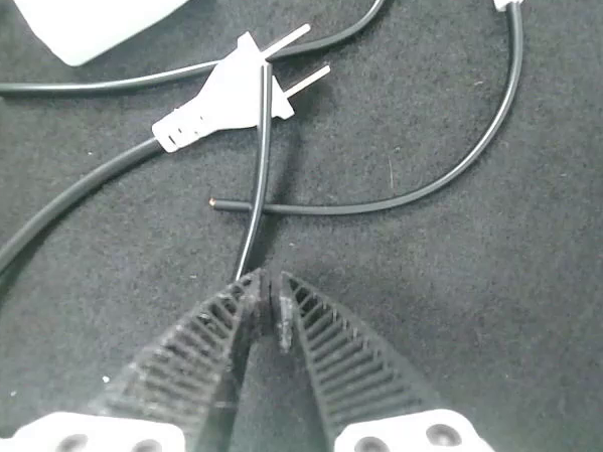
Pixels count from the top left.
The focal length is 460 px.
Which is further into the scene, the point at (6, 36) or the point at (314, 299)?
the point at (6, 36)
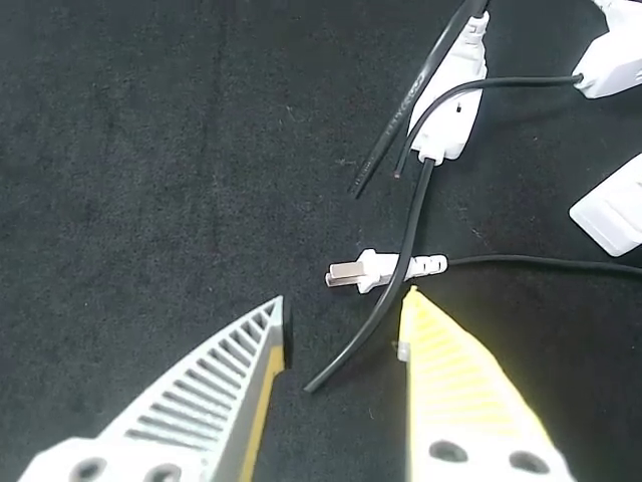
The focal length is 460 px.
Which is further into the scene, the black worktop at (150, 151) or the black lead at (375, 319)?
the black worktop
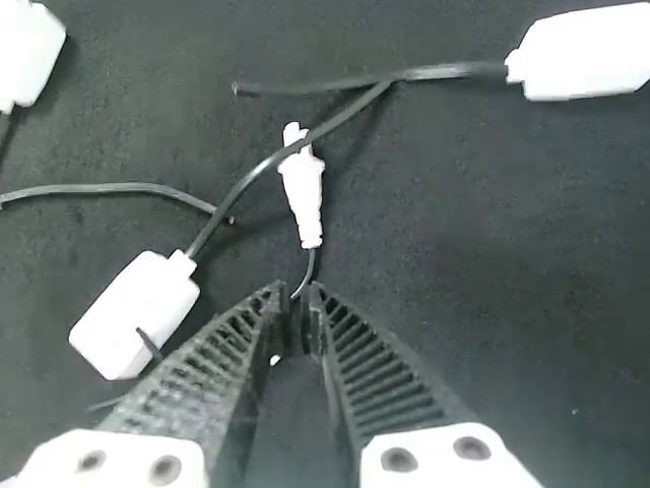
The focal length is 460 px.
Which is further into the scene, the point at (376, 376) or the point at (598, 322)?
the point at (598, 322)
